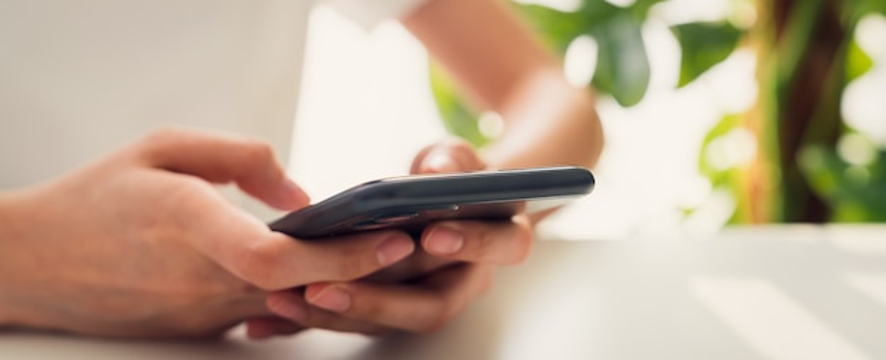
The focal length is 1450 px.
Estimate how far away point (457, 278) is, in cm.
72.7
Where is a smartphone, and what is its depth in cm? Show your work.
Location: (436, 200)
Edge pixels: (272, 223), (592, 177)
Apparent size = √((592 − 272)² + (223 − 177)²) = 323 px
Physical size ≈ 13.0 cm
Depth = focal length × physical size / apparent size = 1450 × 13.0 / 323 = 58.4 cm
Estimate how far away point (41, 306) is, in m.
0.720
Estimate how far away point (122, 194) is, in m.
0.686
